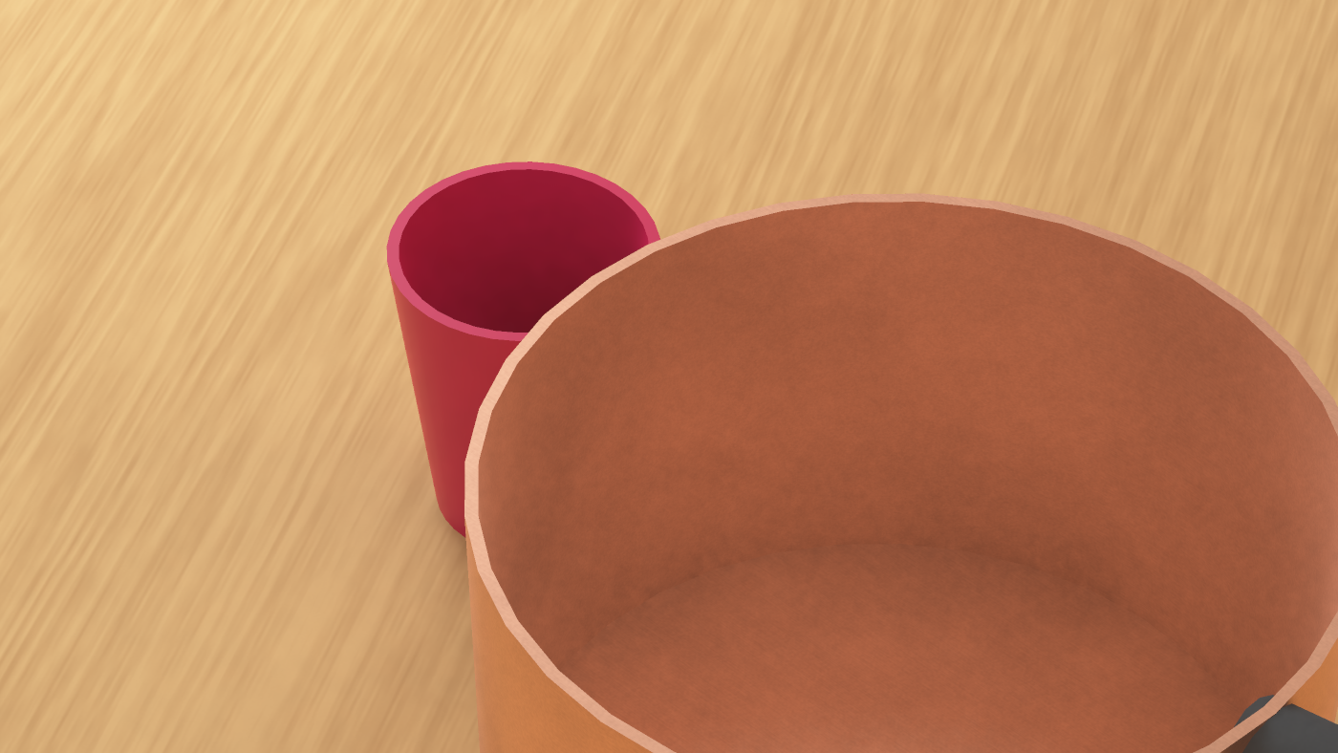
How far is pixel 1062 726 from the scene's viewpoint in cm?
106.8

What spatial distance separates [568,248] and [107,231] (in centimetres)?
16.0

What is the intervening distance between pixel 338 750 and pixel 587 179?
0.156 metres

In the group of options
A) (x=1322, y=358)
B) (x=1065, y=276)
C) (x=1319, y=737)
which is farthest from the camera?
(x=1322, y=358)

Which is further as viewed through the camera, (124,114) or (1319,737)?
(124,114)

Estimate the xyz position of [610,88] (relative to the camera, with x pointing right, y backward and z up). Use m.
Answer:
(-0.017, -1.256, 0.082)

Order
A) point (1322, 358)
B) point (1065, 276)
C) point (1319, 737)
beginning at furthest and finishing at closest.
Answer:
1. point (1322, 358)
2. point (1065, 276)
3. point (1319, 737)

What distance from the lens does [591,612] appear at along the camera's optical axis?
1.082 m

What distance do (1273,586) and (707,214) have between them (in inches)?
9.47

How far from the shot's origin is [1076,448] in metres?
1.077

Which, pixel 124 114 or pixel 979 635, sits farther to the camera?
pixel 124 114

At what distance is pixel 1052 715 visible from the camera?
3.514 ft

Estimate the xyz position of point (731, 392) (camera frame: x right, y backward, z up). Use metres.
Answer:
(0.015, -1.070, -0.004)

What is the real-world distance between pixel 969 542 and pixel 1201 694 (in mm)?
74

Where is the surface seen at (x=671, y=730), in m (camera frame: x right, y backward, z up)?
(0.001, -1.066, -0.086)

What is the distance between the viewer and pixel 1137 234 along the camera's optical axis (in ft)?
3.974

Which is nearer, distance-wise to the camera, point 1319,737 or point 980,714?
point 1319,737

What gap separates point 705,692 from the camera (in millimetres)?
1076

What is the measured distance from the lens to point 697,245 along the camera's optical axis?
1034 millimetres

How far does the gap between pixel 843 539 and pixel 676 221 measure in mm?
138

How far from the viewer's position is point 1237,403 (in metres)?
1.029

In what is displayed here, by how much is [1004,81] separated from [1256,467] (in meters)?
0.256

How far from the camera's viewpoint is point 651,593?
1.099 m
